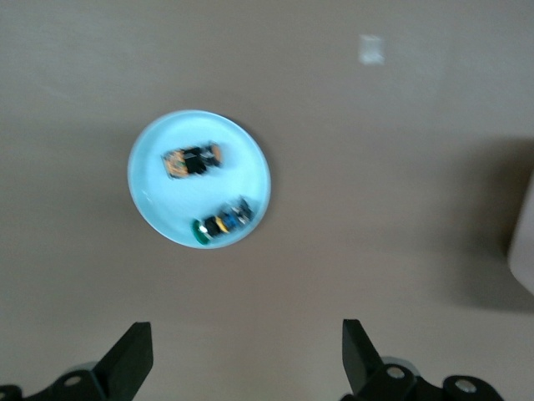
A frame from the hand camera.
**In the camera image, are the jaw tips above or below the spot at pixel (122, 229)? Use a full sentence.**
The jaw tips appear below the spot at pixel (122, 229) in the camera image.

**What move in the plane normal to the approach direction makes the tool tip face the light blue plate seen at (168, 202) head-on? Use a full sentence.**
The move is 13 centimeters to the left and 4 centimeters up.

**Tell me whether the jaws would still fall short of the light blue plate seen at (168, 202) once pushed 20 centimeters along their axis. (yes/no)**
yes

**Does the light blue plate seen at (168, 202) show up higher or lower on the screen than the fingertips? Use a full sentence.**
In the frame, the light blue plate seen at (168, 202) appears higher than the fingertips.

